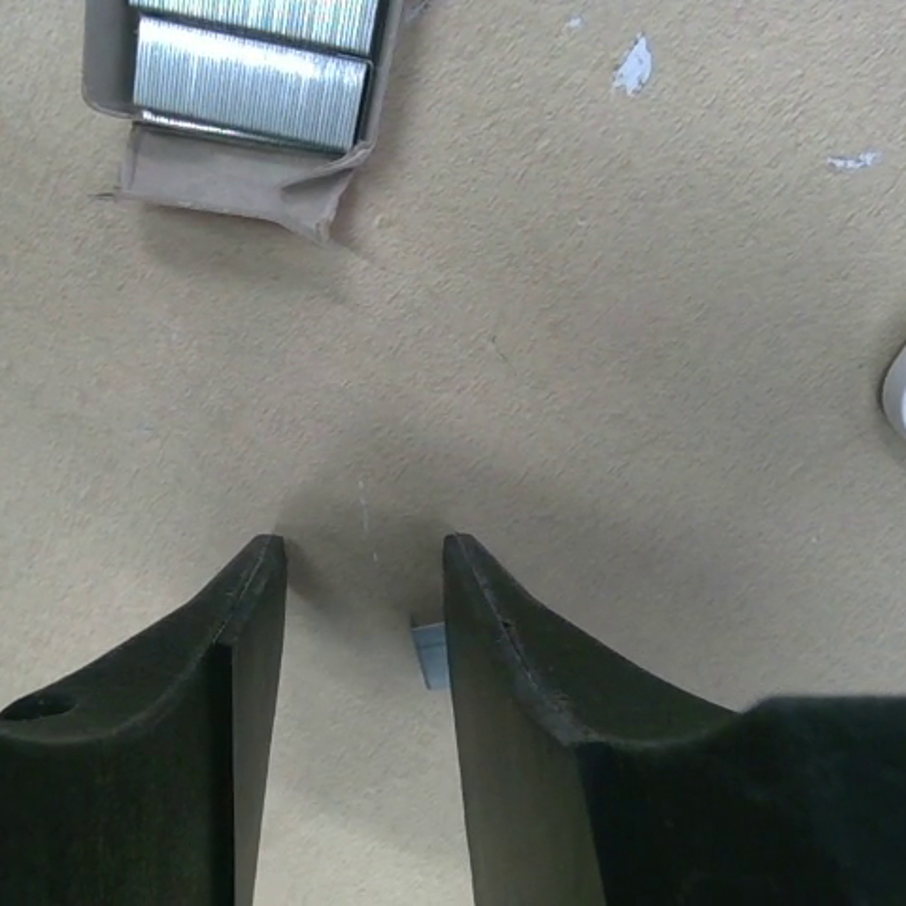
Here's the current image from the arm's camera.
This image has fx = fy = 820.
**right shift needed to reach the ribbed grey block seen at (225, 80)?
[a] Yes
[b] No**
b

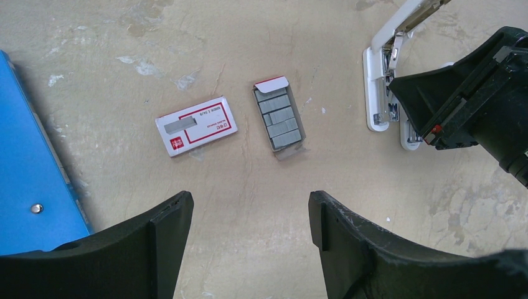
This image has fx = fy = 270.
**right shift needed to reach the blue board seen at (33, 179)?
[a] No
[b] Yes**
a

